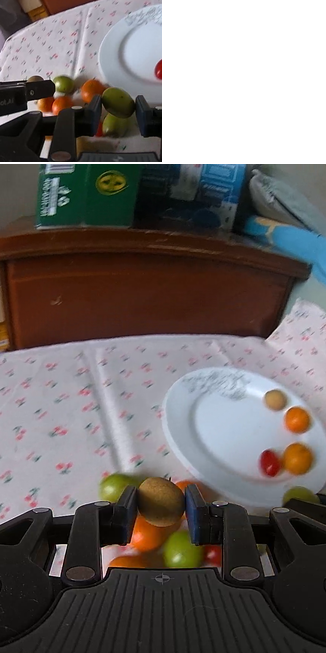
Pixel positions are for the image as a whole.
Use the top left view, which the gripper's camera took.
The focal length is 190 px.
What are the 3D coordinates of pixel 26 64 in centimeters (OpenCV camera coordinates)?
(-11.4, -3.2, 39.2)

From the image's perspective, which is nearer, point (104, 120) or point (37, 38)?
point (104, 120)

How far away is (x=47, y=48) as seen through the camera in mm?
397

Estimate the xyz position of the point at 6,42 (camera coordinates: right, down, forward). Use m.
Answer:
(-0.214, -0.100, 0.511)

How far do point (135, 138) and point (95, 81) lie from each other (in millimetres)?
90

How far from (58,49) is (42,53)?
0.128 ft

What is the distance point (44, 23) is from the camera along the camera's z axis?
46.6 cm

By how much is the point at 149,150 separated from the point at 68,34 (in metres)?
0.287

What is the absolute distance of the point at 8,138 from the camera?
0.071 m

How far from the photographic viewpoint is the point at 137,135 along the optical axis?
0.664ft

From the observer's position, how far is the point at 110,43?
0.991ft

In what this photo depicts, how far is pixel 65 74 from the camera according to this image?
0.320 meters

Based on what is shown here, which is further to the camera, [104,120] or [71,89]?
[71,89]

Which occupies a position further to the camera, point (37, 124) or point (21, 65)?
point (21, 65)

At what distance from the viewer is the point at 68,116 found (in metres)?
0.095

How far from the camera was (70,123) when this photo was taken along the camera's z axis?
0.087 metres

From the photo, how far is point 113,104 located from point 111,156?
0.079 metres
